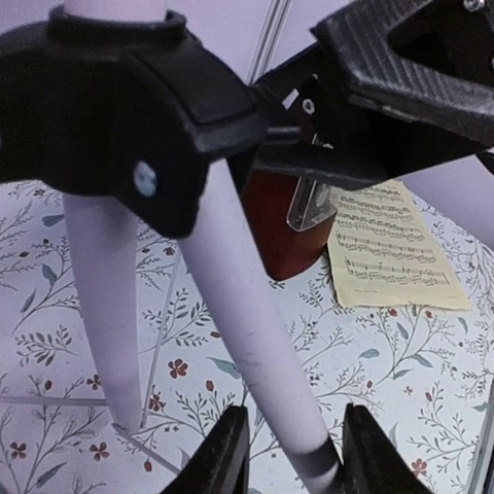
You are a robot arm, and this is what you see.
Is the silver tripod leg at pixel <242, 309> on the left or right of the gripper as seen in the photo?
left
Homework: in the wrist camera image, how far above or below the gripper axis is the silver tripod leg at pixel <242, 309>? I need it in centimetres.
4.9 up
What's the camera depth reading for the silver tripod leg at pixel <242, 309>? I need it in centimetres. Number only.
6.4
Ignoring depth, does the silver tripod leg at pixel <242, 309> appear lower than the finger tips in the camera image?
no
